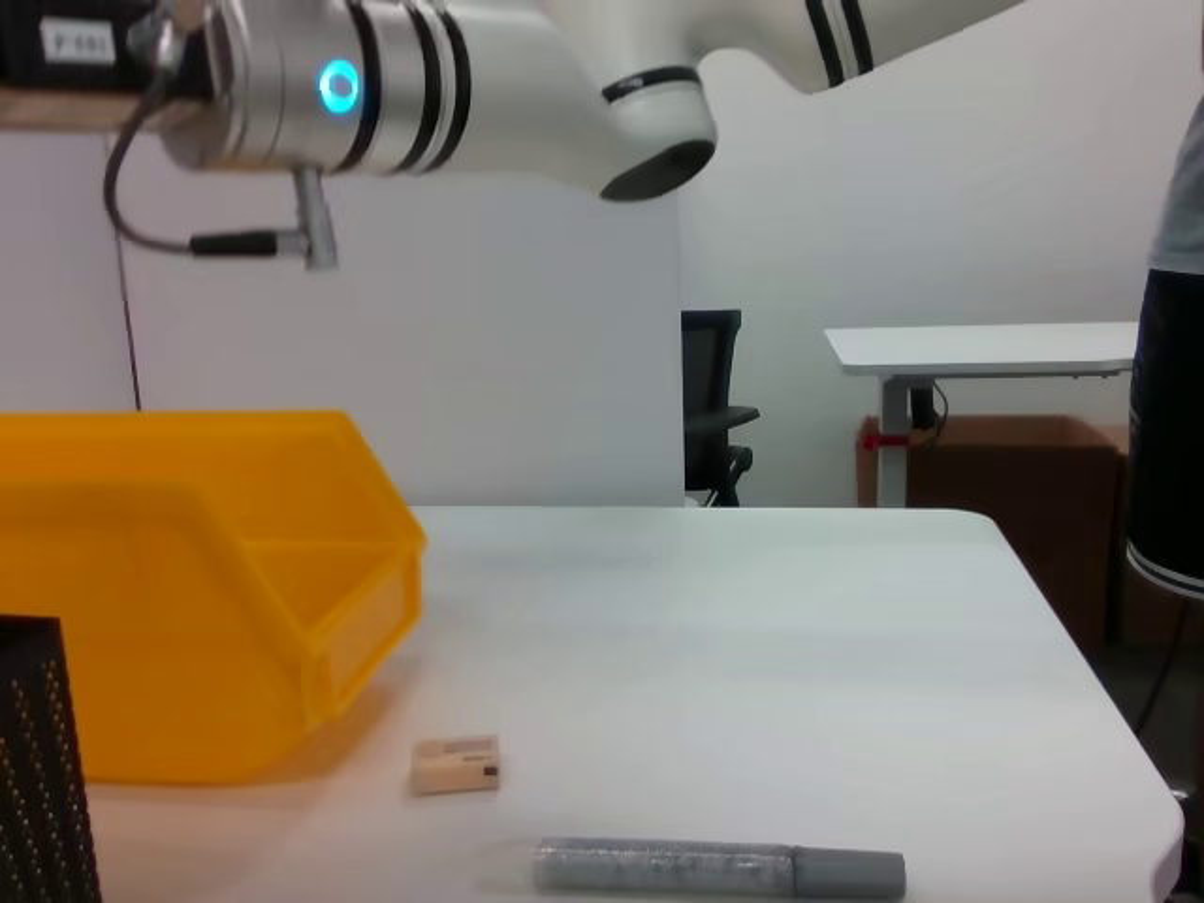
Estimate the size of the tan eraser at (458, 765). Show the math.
Physical size: about 3.2 cm
Edges: (412, 768), (500, 763)
Size in the image = sqrt((500 - 412)^2 + (768 - 763)^2) = 88 px
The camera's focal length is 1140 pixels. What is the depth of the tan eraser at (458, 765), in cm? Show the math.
Depth = focal length * physical size / size in the image = 1140 * 3.2 / 88 = 41.5 cm
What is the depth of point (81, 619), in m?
0.410
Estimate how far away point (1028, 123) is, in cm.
256.5
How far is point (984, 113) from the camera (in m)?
2.573
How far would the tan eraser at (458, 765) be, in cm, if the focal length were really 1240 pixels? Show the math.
Depth = focal length * physical size / size in the image = 1240 * 3.2 / 88 = 45.1 cm
